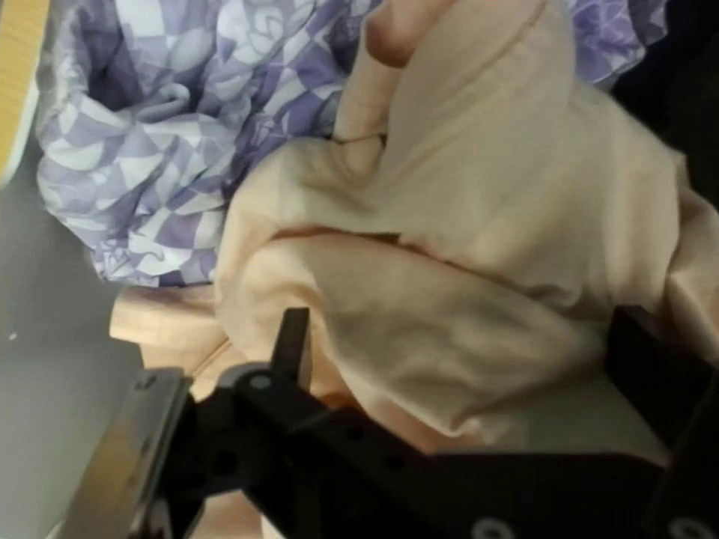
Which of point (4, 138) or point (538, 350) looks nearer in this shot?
point (538, 350)

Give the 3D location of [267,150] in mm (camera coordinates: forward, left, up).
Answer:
(187, 31, 40)

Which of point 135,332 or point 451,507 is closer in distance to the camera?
point 451,507

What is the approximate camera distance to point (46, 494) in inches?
7.63

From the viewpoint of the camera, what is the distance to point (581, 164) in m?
0.15

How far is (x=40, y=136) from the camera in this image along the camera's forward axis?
17.4 cm

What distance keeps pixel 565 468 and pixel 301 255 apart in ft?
0.29

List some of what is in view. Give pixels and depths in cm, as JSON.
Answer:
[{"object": "purple-and-white patterned cloth", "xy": [163, 172], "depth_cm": 19.5}]

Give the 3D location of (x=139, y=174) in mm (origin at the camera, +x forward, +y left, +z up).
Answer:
(192, 76, 33)

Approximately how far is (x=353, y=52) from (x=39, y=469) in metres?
0.18

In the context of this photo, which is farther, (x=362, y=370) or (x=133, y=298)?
(x=133, y=298)

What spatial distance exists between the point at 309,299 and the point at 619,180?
0.295 feet

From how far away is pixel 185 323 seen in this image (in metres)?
0.22

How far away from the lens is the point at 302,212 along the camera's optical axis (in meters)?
0.16

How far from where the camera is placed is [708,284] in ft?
0.48

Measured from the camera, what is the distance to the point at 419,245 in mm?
149

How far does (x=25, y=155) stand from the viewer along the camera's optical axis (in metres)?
0.19

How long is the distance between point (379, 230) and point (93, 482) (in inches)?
3.60
